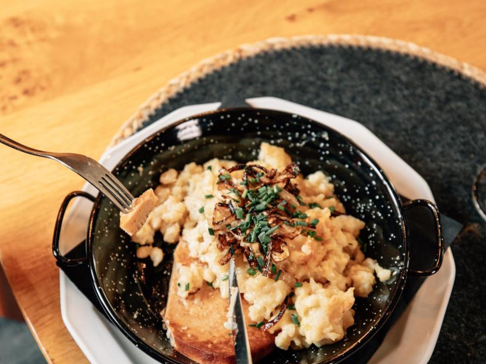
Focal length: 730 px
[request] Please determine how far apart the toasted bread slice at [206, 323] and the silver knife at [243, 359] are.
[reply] distance from the toasted bread slice at [206, 323] to the silver knife at [243, 359] is roughly 0.080 m
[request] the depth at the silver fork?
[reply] The depth of the silver fork is 0.490 m.
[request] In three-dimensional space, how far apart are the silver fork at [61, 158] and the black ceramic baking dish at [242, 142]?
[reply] The real-world distance between the silver fork at [61, 158] and the black ceramic baking dish at [242, 142] is approximately 0.138 m.
